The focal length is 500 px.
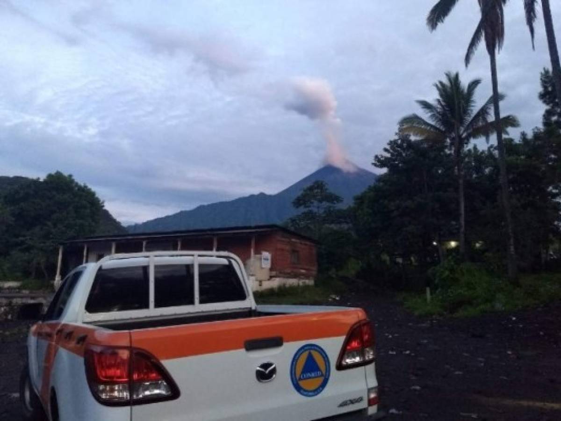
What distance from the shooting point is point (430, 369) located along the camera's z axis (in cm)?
827

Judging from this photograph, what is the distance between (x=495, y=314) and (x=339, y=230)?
69.4 ft

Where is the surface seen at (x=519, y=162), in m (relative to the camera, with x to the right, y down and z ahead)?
(14.53, -2.92, 30.55)

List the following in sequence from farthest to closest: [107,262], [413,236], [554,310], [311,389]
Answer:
1. [413,236]
2. [554,310]
3. [107,262]
4. [311,389]

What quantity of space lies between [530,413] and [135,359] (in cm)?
499

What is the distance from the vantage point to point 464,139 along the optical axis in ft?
91.1

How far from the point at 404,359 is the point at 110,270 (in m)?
6.54

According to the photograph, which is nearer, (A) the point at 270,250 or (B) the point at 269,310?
(B) the point at 269,310

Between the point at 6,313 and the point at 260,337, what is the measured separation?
19.6 metres

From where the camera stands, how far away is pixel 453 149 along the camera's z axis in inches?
1143

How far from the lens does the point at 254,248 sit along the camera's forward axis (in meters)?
25.8

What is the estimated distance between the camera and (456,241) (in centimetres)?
3200

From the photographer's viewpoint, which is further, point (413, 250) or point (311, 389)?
point (413, 250)

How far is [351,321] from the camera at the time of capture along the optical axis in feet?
10.9

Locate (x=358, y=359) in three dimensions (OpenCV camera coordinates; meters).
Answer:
(0.51, 0.98, 3.29)

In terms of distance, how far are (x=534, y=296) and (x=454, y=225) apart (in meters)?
14.3

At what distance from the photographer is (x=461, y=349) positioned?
10.3m

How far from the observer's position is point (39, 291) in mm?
27781

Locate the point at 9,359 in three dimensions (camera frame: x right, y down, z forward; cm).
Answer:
(-573, 316, 1062)

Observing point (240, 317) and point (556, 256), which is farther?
point (556, 256)

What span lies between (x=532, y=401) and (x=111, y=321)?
5201 mm

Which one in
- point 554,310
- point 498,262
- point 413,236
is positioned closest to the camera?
point 554,310

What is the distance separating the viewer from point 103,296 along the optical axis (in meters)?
4.01
